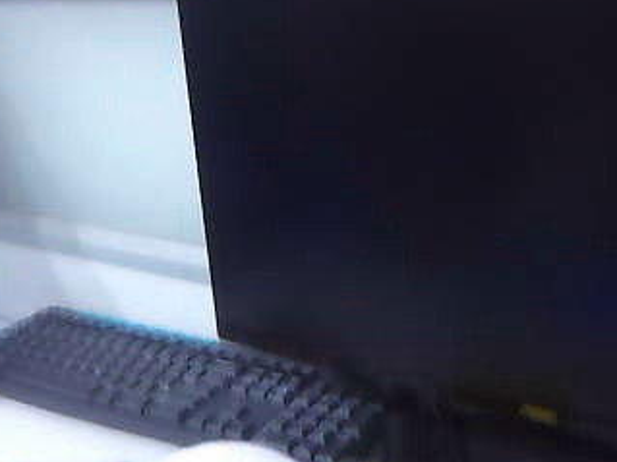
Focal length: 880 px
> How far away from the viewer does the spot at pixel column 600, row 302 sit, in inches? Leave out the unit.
20.1
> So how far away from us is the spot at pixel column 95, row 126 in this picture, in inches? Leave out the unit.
34.2
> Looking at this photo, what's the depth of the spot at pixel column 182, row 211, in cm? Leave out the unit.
83.9
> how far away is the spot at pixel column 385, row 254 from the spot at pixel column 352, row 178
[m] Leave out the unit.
0.055
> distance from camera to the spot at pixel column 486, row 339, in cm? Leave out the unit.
56.5
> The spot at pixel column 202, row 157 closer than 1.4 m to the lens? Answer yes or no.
Yes
